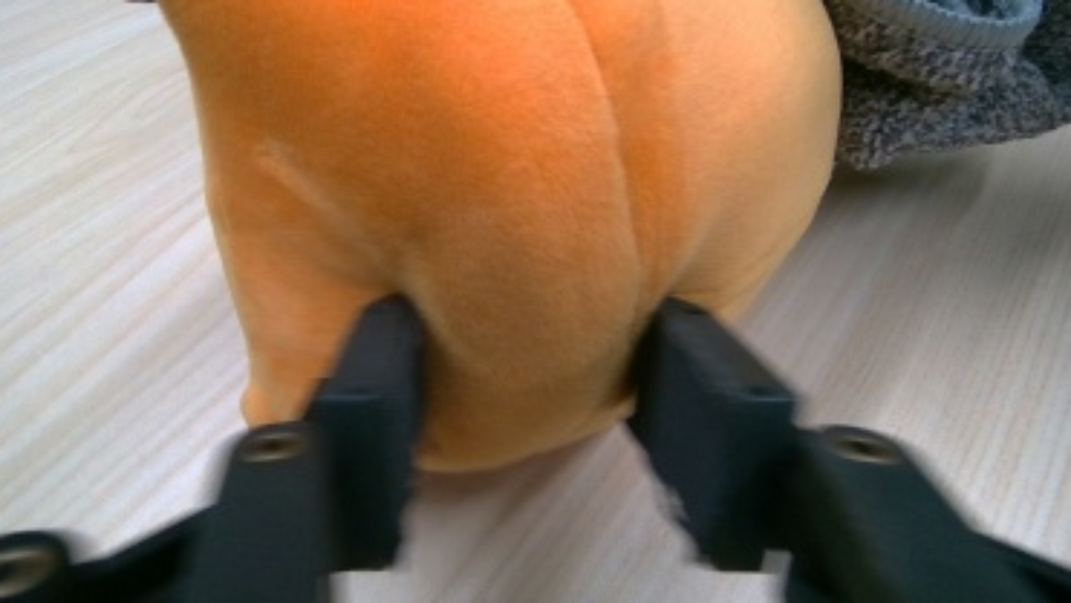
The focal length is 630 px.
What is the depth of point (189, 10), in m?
0.074
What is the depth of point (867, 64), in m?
0.149
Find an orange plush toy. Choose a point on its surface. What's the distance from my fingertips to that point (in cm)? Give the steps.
Where the fingertips would meet: pixel (532, 356), depth ~ 11.4 cm
Orange plush toy: pixel (518, 145), depth ~ 7.5 cm
Ahead = object depth - fingertip depth = 7.5 - 11.4 = -3.9 cm
Right of the fingertips ~ -0.5 cm
Down from the fingertips ~ -2.8 cm
Distance = sqrt(ahead**2 + right**2 + down**2) = sqrt((-3.9)**2 + (-0.5)**2 + (-2.8)**2) = 4.8 cm
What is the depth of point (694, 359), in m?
0.080
